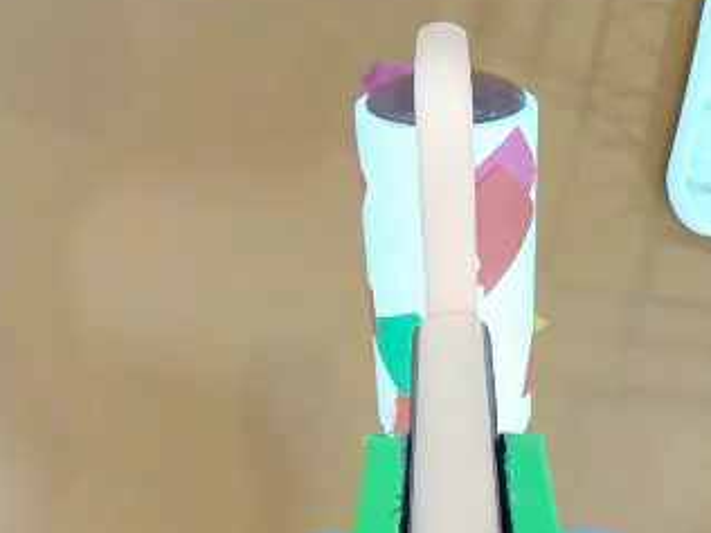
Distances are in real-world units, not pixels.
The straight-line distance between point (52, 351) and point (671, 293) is 34 cm.
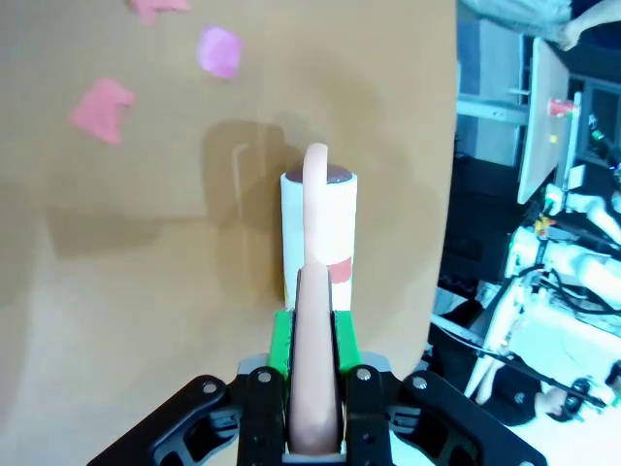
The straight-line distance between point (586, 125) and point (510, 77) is 110 cm.
